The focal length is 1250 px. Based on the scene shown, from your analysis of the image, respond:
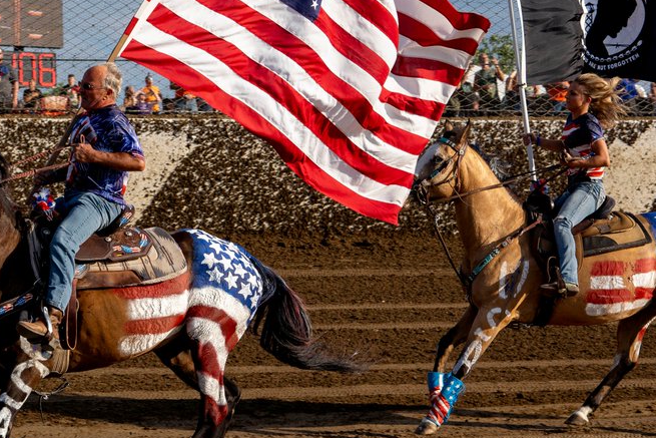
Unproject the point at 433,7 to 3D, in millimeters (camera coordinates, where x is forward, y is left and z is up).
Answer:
(9039, -763, 1533)

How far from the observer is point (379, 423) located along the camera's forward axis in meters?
9.53

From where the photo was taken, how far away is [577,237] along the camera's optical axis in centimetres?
965

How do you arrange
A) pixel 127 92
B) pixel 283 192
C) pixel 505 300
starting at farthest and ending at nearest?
pixel 283 192 > pixel 127 92 > pixel 505 300

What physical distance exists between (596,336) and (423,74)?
14.7ft

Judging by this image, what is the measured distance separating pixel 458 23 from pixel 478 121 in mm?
6335

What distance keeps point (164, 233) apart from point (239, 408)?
2.32 m

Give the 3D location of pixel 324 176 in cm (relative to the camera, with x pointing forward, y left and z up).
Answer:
(844, 2, 28)

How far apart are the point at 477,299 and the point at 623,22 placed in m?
4.15

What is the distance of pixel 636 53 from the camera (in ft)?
40.5

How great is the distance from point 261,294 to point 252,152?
23.0ft

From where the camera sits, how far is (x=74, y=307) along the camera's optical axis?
7.41 metres

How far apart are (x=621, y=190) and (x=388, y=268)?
3.29 meters

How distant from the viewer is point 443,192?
9368 mm

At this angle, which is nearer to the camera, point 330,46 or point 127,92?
point 330,46

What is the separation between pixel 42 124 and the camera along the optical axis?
14505 millimetres

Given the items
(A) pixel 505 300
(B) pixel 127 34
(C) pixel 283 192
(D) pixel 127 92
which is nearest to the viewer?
(B) pixel 127 34

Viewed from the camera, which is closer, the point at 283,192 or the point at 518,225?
the point at 518,225

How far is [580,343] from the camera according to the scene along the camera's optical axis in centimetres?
1209

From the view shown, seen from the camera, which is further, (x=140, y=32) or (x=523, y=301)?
(x=523, y=301)

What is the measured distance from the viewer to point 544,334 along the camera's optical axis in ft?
40.5

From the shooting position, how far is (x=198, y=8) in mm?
7999

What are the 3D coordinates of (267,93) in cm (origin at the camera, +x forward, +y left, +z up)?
(821, 40, 82)
